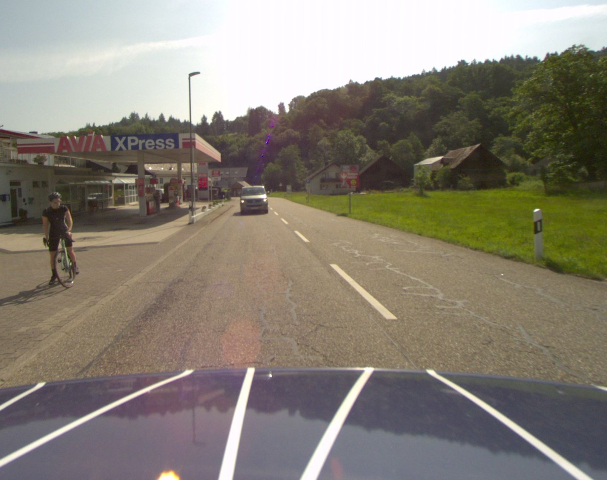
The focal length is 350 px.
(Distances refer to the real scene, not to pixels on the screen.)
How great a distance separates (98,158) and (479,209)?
1124 inches

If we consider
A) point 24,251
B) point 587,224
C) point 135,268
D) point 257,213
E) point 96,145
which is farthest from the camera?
point 257,213

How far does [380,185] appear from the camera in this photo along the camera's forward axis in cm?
6916

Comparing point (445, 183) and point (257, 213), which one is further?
point (445, 183)

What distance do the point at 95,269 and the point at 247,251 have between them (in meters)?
3.88

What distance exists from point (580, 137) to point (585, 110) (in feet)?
9.37

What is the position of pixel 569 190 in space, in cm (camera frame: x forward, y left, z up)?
(3958, -2633, 539)

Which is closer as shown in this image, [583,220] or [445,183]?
[583,220]

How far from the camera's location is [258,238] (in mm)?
11587

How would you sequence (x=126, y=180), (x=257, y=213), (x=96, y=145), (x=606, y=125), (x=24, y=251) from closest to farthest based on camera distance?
(x=24, y=251)
(x=96, y=145)
(x=257, y=213)
(x=126, y=180)
(x=606, y=125)

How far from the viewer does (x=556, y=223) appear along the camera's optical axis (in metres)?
15.8

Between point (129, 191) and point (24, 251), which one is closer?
point (24, 251)

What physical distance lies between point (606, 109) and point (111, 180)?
171 feet

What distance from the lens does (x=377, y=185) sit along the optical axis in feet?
227

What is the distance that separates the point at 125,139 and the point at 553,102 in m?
44.3

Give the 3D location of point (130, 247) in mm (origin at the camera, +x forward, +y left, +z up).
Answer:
(10867, 5722, -270)

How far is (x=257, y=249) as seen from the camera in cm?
948

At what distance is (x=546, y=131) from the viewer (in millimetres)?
43522

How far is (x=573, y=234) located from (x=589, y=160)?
132 feet

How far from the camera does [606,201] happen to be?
28868 millimetres

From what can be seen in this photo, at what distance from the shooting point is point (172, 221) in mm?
21151

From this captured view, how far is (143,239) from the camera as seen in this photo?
42.3 ft

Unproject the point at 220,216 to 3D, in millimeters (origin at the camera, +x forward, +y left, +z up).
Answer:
(22119, 5564, 1500)
